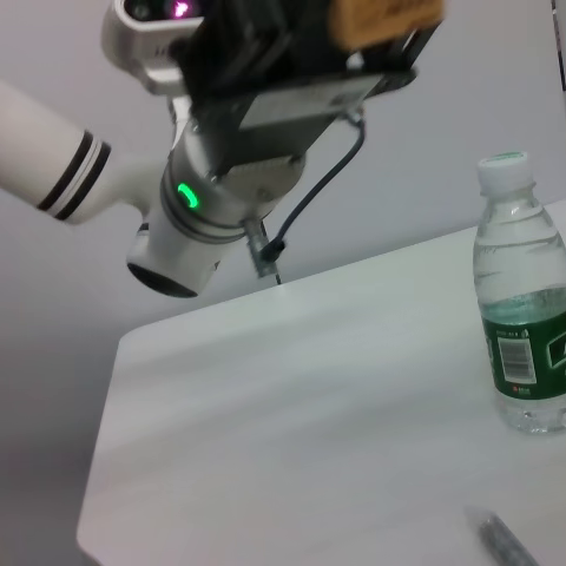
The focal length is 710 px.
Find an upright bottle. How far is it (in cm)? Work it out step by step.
Position in the image: (530, 313)
Edge pixels: (505, 155), (545, 433)
Size in the image = sqrt((545 - 505)^2 + (433 - 155)^2) = 281 px
Physical size: about 17.7 cm
Distance from the camera = focal length * physical size / size in the image = 710 * 17.7 / 281 = 44.7 cm
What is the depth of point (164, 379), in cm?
66.9
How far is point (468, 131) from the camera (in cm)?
87.6
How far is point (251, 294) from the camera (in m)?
0.84
